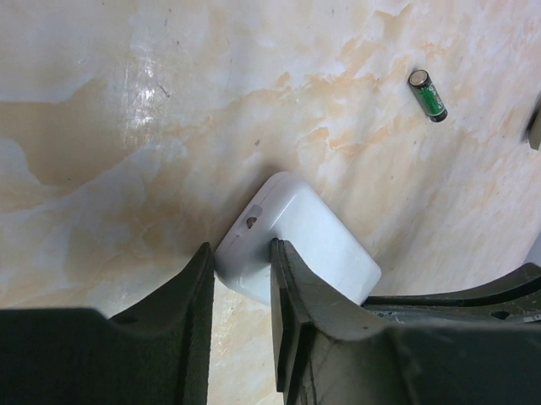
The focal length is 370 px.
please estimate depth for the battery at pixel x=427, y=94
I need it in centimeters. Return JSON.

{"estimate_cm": 20}

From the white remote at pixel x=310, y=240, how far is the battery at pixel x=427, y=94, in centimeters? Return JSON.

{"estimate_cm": 11}

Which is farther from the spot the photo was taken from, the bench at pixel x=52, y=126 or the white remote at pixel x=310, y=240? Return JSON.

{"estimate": "white remote"}

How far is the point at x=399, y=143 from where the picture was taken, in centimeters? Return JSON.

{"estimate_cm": 22}

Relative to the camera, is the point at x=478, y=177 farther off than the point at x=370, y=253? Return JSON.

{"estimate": true}

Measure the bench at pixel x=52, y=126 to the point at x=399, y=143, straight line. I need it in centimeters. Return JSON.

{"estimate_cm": 18}

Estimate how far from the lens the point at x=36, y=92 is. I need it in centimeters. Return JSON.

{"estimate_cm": 9}

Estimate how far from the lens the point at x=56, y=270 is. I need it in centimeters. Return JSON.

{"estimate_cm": 11}

